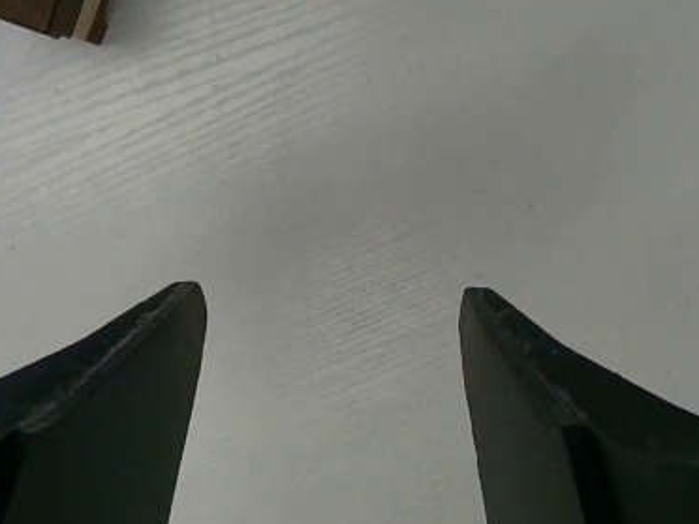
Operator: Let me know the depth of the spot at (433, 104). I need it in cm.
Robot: 32.5 centimeters
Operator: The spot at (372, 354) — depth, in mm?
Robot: 342 millimeters
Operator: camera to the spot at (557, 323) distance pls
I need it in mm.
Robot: 348 millimeters
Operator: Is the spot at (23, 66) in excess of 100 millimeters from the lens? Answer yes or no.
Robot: yes
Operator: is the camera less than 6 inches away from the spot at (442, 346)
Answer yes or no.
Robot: no
